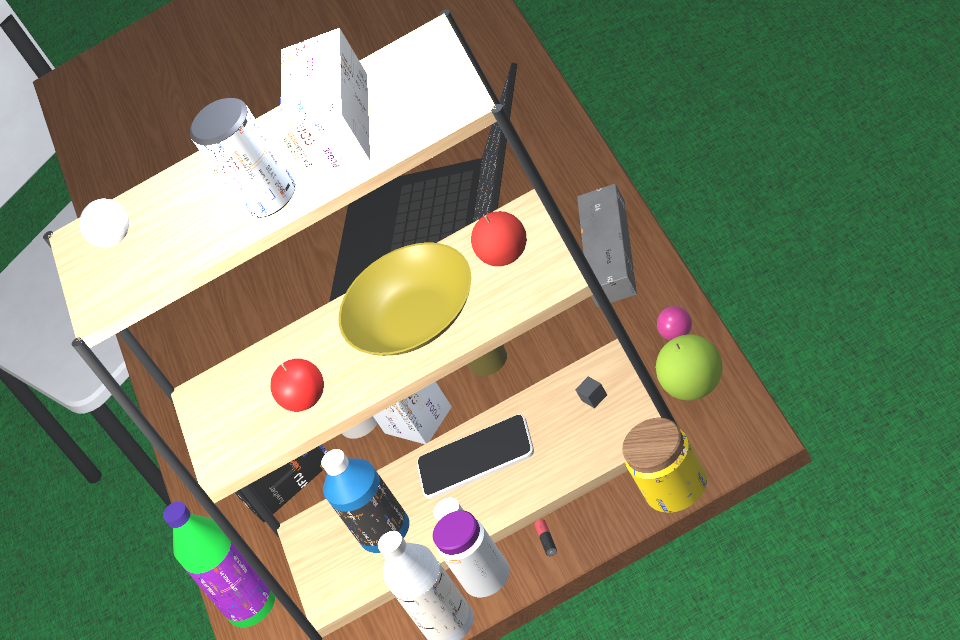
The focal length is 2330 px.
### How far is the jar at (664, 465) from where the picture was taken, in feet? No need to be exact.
9 ft

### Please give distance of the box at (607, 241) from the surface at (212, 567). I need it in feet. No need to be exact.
2 ft

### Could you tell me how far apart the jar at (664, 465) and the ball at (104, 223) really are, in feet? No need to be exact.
2 ft

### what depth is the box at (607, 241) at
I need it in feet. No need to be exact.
10 ft

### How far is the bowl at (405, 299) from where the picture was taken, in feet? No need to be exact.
9 ft

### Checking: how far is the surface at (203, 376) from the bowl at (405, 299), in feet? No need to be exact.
1 ft

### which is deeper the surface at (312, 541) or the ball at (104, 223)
the surface at (312, 541)

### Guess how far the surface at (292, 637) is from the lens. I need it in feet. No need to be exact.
9 ft

